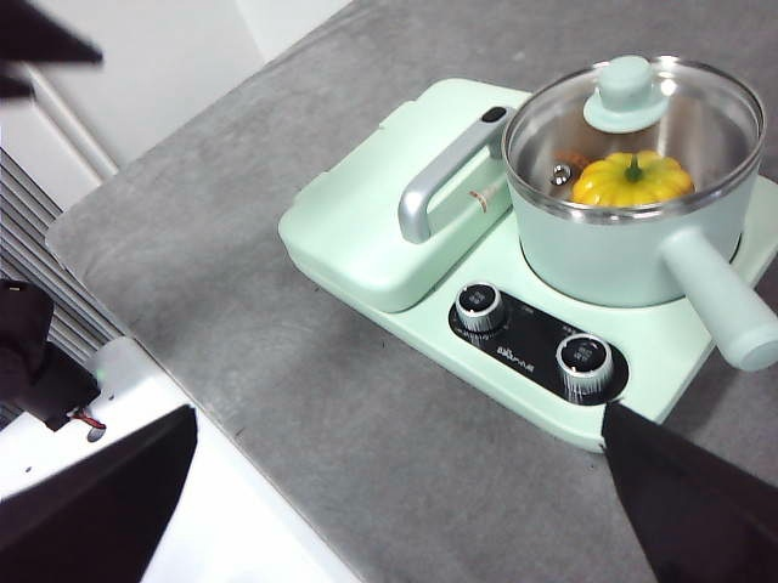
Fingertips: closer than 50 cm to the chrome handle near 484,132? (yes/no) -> yes
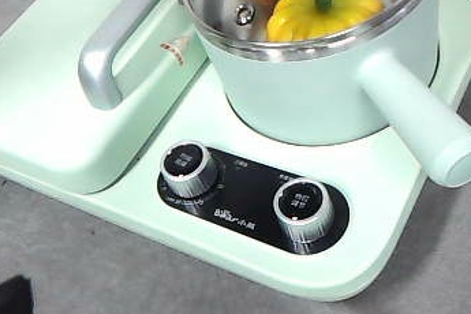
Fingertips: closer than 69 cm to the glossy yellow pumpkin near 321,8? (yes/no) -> yes
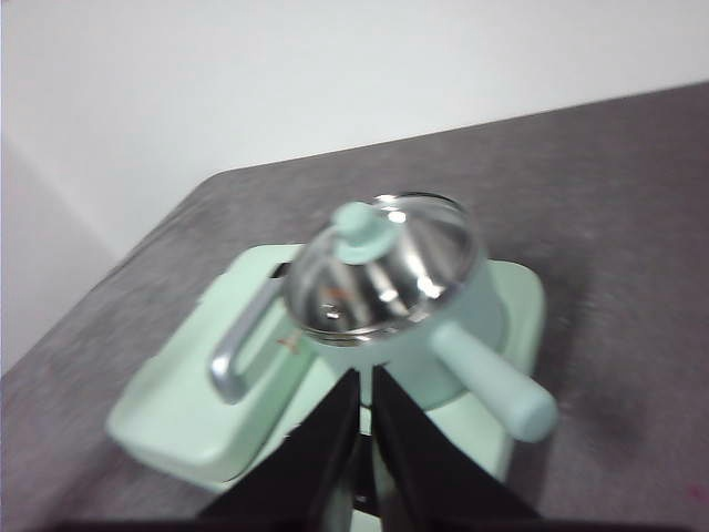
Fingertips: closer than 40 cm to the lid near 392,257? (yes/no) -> yes
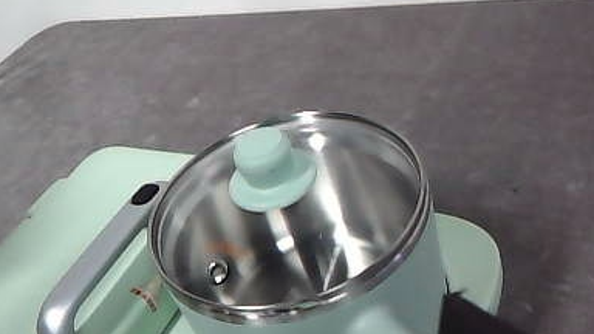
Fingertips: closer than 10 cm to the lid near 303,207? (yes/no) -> no
